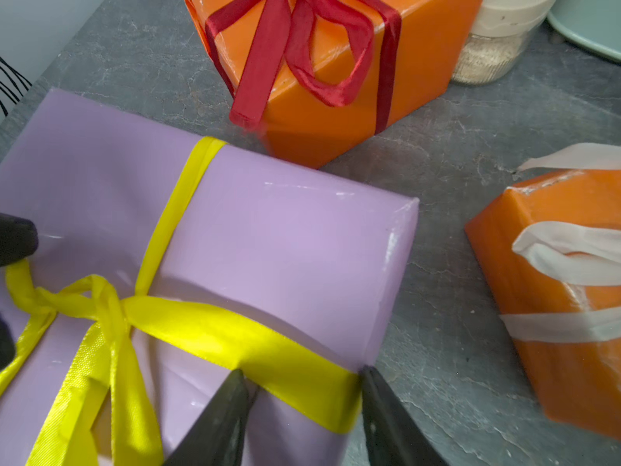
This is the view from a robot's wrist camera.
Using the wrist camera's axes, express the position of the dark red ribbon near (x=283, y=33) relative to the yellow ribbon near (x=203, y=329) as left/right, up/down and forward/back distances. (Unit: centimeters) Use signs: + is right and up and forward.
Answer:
+2.5, +14.9, +6.5
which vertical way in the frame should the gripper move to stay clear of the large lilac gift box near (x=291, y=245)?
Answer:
down
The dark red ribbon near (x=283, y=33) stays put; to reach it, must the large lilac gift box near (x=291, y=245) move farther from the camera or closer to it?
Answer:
farther
